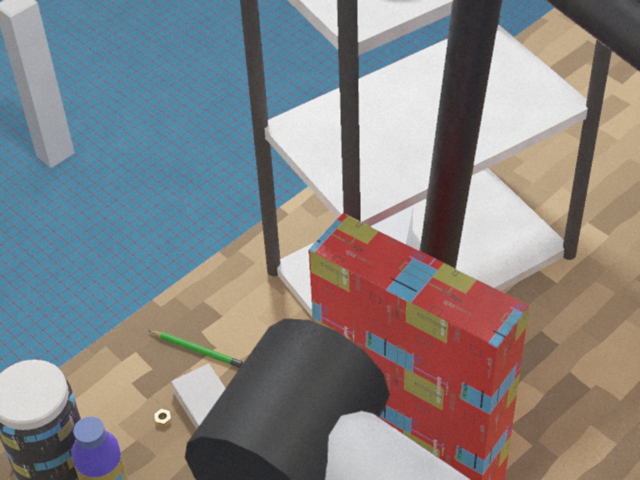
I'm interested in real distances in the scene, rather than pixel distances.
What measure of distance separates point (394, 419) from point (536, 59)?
1.447 ft

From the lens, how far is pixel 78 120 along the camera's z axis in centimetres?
306.8

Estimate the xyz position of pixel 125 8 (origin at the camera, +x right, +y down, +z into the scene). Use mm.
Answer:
(-507, -603, 3347)

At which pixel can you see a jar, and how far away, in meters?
[38,421], 1.267 meters

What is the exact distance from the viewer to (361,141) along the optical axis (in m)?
1.36

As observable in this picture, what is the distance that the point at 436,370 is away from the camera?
1.19 meters

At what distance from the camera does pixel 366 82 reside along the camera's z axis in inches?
55.89

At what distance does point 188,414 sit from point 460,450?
12.94 inches

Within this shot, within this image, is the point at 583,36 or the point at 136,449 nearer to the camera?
the point at 136,449

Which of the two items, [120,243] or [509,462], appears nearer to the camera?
[509,462]

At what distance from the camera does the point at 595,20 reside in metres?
0.92

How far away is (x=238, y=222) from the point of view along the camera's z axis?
9.286 feet

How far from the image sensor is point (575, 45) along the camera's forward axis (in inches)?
71.79

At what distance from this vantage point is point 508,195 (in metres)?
1.61

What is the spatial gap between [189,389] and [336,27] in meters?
0.49

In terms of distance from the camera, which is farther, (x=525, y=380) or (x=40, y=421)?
(x=525, y=380)

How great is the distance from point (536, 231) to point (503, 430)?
386 millimetres

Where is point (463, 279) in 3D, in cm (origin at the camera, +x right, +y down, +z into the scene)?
(12.9, 3.5, 115.4)

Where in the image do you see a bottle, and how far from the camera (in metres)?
[96, 452], 1.276 metres
